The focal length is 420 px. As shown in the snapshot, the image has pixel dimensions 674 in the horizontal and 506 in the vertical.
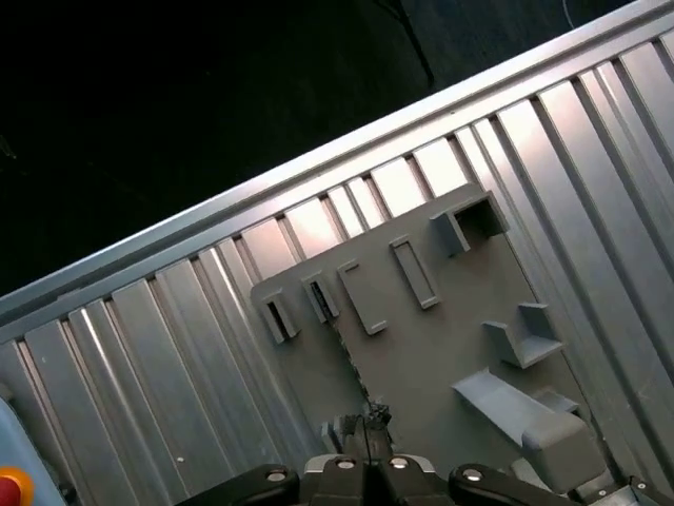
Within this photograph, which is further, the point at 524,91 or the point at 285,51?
the point at 285,51

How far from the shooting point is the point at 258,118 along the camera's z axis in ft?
3.928

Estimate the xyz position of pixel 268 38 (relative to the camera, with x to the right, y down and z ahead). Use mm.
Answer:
(-197, -644, 1213)

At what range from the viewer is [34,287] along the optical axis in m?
0.343

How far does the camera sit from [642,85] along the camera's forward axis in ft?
1.165

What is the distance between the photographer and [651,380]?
0.342 meters

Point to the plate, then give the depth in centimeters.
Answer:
(432, 349), 33.6 centimeters

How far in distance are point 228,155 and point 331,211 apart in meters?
0.925

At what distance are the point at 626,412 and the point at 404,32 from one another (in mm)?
1181

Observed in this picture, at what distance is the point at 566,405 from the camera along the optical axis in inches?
11.84

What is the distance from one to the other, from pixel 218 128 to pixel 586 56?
1026mm

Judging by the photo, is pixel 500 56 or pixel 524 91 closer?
pixel 524 91

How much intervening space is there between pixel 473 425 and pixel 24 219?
1.339 meters

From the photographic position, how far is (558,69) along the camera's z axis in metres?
0.355

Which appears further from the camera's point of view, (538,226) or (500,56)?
(500,56)

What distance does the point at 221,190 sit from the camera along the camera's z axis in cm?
118.8

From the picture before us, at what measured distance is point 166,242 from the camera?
0.348 meters

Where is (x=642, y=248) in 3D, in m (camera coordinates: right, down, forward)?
(0.259, -0.009, 0.347)
